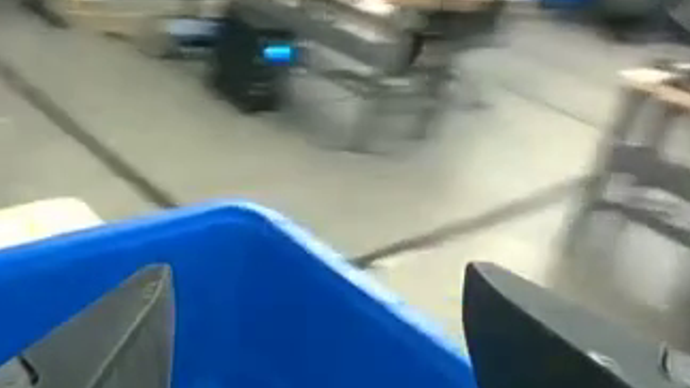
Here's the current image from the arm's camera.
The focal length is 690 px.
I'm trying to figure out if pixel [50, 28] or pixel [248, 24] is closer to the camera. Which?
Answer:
Pixel [248, 24].
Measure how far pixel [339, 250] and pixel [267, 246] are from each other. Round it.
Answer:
2.2 m.
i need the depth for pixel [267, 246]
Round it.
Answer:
0.6 m.
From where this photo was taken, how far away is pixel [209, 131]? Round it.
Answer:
3.6 m.
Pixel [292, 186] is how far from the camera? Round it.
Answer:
3.2 m.
